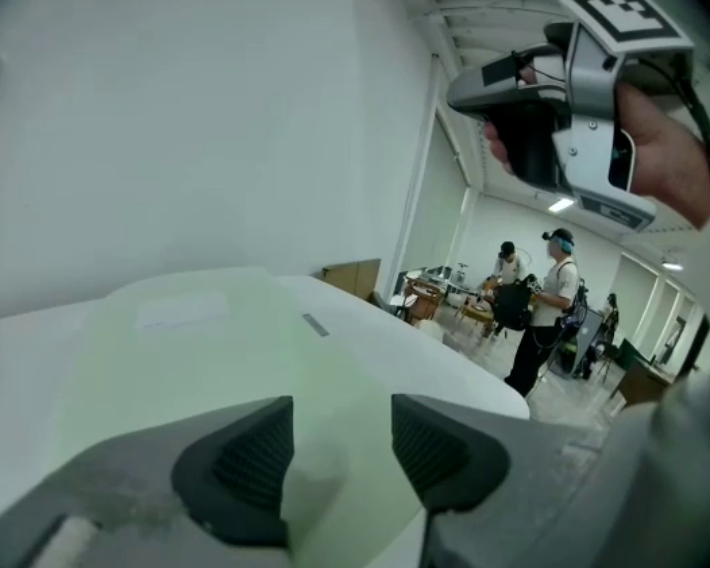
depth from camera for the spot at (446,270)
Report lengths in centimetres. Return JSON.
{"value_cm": 445}
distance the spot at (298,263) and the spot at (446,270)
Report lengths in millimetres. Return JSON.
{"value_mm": 4320}
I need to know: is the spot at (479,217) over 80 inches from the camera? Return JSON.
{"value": true}
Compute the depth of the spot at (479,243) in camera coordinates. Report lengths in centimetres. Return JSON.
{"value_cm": 413}
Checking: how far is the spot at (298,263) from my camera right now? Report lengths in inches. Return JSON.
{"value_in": 31}
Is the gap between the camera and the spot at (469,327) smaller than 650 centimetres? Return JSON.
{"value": true}
